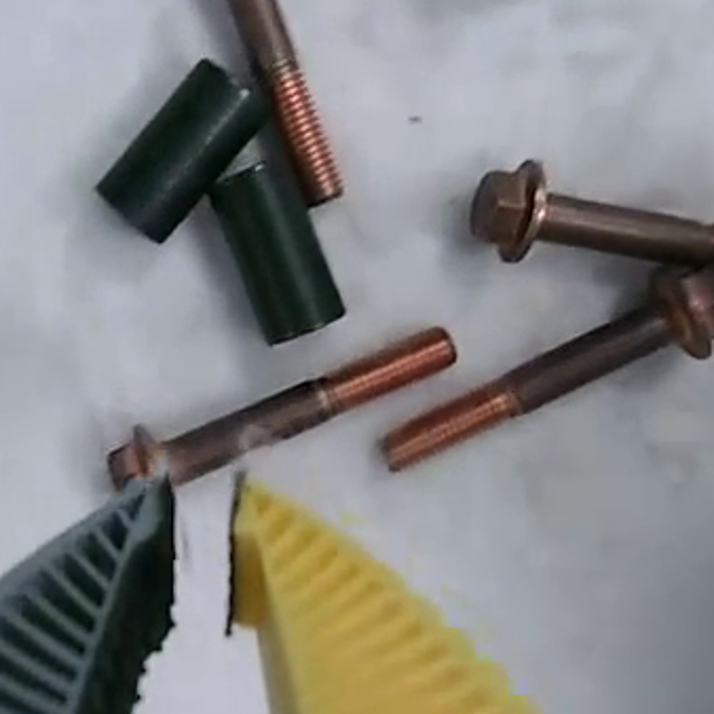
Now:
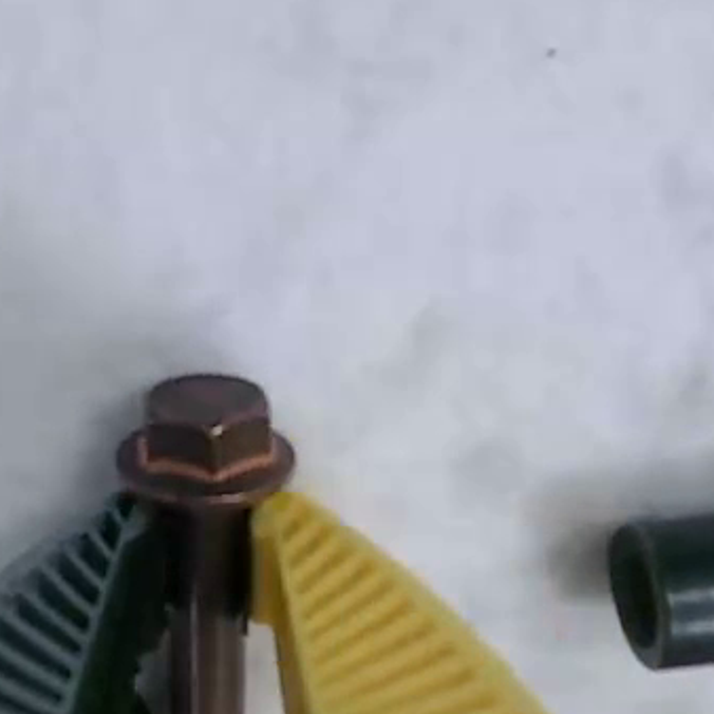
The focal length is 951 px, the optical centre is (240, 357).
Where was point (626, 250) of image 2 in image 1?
out of view
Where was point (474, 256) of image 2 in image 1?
out of view
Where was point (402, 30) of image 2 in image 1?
out of view
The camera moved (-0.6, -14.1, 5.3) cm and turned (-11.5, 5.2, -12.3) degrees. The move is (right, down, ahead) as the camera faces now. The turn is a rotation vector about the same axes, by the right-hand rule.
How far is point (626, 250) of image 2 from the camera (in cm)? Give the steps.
In image 1: out of view, so can't triangulate
Estimated depth ≈ 11.6 cm
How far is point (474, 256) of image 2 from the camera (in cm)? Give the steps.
In image 1: out of view, so can't triangulate
Estimated depth ≈ 11.5 cm
